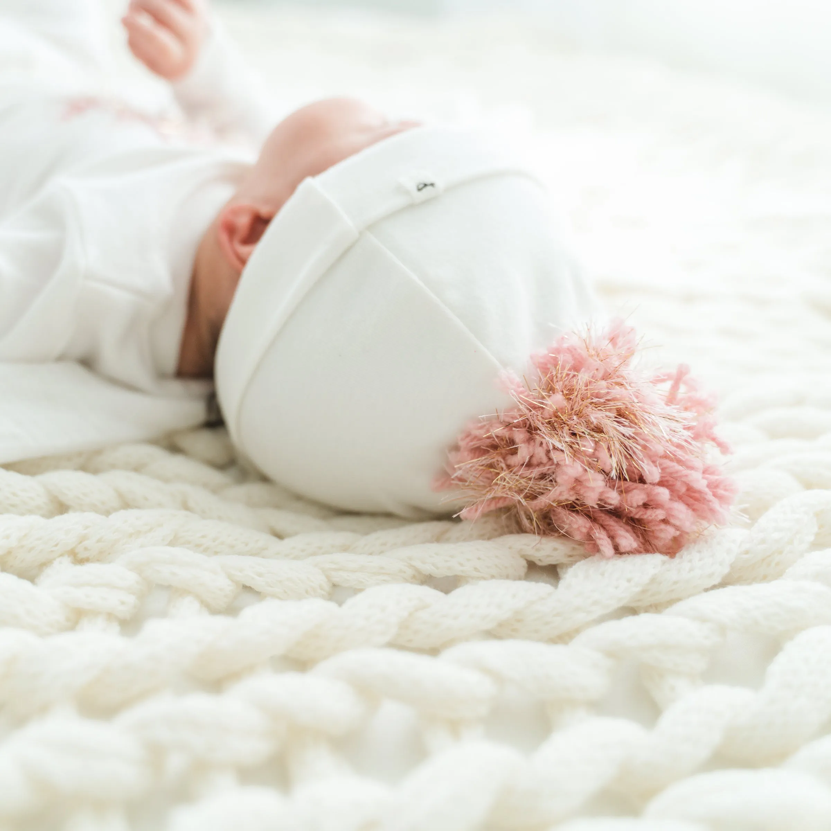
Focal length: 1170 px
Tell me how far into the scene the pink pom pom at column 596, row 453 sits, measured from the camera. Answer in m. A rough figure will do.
0.31 metres
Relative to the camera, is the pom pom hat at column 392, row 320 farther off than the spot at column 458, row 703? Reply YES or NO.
YES
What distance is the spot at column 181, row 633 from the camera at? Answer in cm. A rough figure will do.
28 centimetres
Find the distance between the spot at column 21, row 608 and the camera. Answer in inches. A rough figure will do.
11 inches
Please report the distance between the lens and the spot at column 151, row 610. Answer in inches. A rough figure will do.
12 inches
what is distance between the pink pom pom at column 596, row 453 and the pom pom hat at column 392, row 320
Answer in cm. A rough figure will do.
7 centimetres
